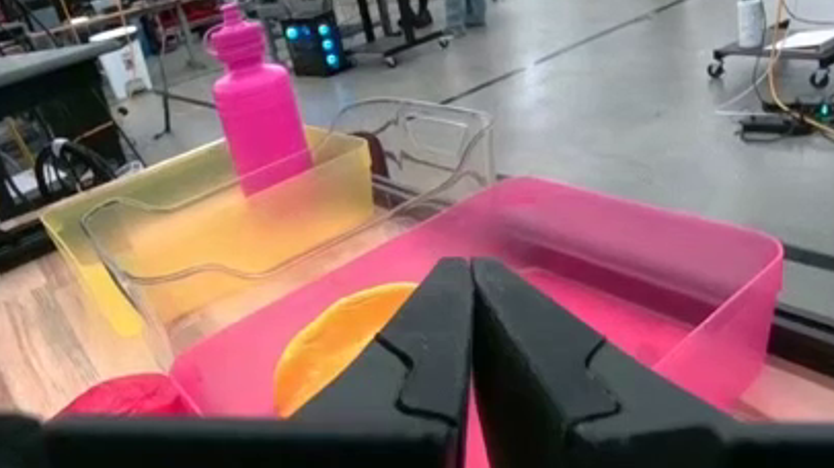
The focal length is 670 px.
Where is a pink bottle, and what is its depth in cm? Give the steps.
Position in the image: (251, 91)
Endpoints: (218, 105), (290, 86)
Span in the image = sqrt((290 - 218)^2 + (105 - 86)^2) = 74 px
True span: about 6.7 cm
Distance from the camera = focal length * true span / span in the image = 670 * 6.7 / 74 = 60.7 cm
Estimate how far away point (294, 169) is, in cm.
62.9
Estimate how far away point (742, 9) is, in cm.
331.1
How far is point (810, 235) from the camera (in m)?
1.949
